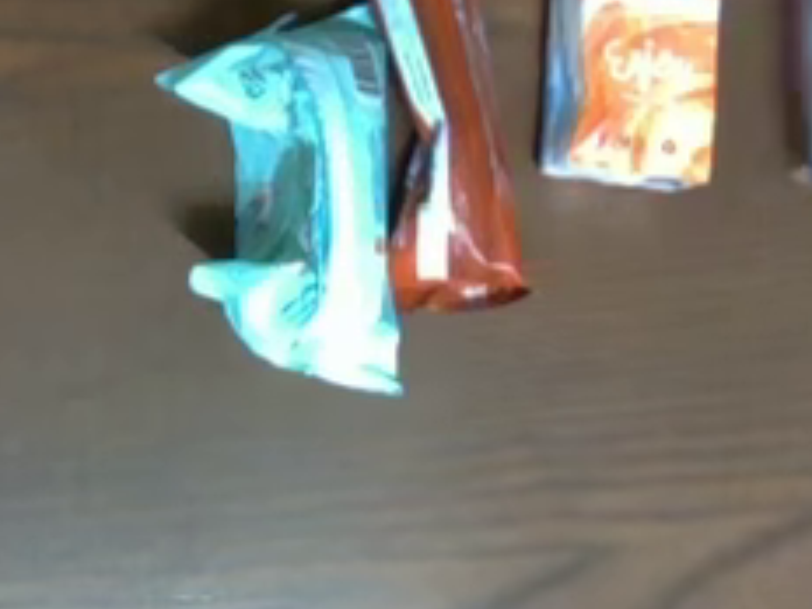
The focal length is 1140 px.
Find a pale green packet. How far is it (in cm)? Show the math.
Position in the image: (292, 82)
Opposite edges: (271, 30), (285, 365)
Size in the image = √((285 − 271)² + (365 − 30)²) = 335 px
Real size ≈ 10.0 cm
Distance from the camera = focal length × real size / size in the image = 1140 × 10.0 / 335 = 34.0 cm
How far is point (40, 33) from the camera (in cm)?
37.3
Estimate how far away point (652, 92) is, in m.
0.36
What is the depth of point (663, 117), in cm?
36.3
